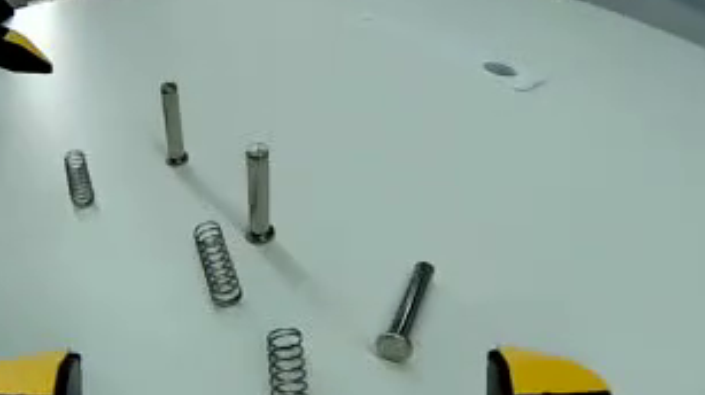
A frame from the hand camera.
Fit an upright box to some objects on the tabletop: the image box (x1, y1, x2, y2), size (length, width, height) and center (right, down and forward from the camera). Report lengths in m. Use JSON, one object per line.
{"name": "metal pin", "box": [374, 262, 434, 363], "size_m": [0.056, 0.015, 0.015], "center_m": [0.028, 0.054, 0.230]}

